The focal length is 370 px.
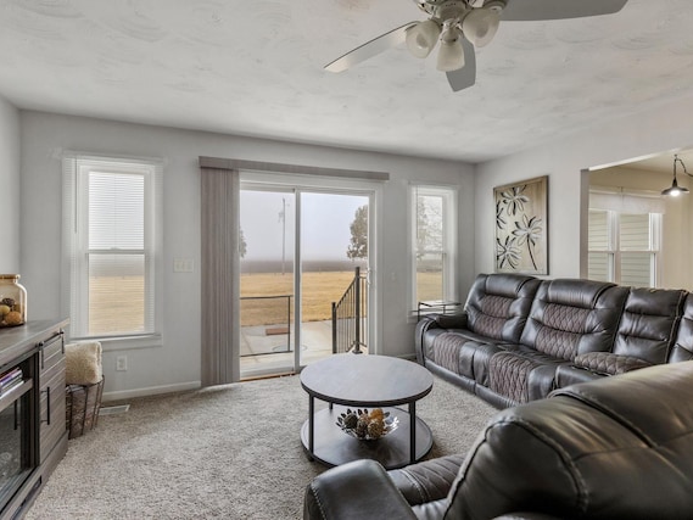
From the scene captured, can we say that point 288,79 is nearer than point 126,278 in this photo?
Yes

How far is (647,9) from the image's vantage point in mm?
1801

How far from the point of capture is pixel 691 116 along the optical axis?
9.37 feet

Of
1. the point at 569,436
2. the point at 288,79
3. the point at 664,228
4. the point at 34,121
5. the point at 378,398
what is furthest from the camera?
the point at 664,228

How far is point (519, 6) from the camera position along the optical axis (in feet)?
4.57

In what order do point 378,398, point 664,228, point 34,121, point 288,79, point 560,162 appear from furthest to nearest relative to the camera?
1. point 664,228
2. point 560,162
3. point 34,121
4. point 288,79
5. point 378,398

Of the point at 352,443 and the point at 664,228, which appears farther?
the point at 664,228

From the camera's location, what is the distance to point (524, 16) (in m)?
1.47

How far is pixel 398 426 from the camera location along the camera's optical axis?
256 centimetres

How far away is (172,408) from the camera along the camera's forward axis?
3068 mm

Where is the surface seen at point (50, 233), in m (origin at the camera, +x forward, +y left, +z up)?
(3.09, 2.52, 0.23)

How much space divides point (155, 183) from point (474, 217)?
386 centimetres

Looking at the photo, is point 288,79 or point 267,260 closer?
point 288,79

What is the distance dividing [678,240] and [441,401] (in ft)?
16.0

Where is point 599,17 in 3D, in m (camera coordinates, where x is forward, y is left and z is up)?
(1.88, -1.26, 1.21)

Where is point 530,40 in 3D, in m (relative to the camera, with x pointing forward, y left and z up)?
(2.07, -1.02, 1.21)

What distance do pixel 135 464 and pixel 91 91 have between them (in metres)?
2.60

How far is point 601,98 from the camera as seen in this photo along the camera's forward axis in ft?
9.50

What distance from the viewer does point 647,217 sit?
17.8 feet

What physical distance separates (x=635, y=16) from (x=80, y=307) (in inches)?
169

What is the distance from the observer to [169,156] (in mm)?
3456

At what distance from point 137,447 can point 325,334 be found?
88.9 inches

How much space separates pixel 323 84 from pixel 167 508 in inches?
107
